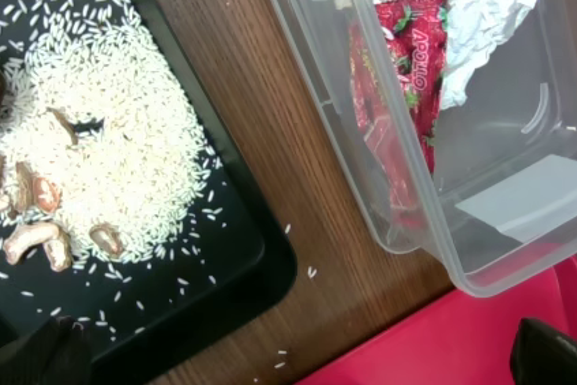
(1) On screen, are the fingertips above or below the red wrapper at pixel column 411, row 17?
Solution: below
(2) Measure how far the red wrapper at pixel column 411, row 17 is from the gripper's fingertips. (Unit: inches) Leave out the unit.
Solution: 8.3
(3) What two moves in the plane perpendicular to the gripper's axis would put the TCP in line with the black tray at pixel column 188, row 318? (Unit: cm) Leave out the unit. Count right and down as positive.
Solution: [-7.0, 12.4]
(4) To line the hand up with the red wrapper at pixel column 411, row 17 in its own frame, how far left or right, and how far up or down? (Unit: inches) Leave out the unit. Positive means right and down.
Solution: [2.5, -1.9]
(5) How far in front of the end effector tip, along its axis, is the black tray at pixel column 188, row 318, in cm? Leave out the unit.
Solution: 14.0
